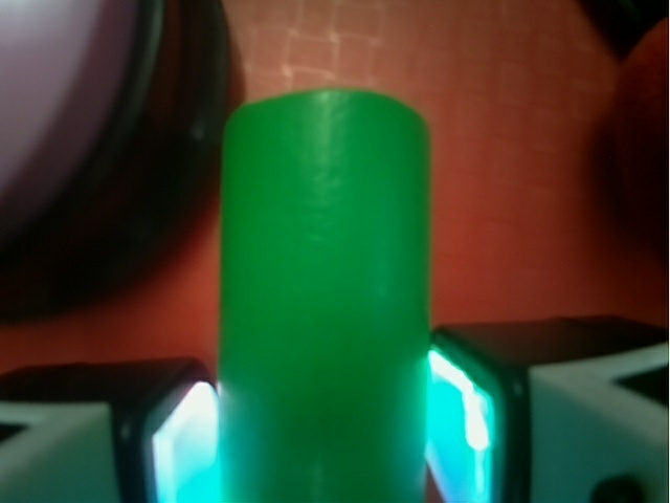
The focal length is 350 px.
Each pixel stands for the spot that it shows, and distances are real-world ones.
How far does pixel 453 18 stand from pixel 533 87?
2.7 cm

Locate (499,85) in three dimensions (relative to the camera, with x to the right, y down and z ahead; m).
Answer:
(0.046, -0.044, 0.085)

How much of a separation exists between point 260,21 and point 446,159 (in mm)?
59

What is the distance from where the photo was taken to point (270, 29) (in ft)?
0.28

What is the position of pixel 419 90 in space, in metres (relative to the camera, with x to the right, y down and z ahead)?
(0.025, -0.042, 0.085)

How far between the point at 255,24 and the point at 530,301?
0.10 m

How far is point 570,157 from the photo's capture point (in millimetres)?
84

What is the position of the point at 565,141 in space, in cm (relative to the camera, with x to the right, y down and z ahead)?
(6.4, -2.9, 8.4)

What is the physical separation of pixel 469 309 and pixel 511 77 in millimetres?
60

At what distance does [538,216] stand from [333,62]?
0.211 ft

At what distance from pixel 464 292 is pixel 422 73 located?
0.183 ft

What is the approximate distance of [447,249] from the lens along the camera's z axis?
84 mm

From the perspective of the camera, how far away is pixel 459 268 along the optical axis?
8.4 cm

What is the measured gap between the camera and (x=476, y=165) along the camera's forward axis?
0.08 m

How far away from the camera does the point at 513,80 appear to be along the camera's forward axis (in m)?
0.08

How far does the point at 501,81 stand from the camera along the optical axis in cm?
8.5

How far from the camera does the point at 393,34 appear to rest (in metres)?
0.09

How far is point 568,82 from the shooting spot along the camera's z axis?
0.276ft
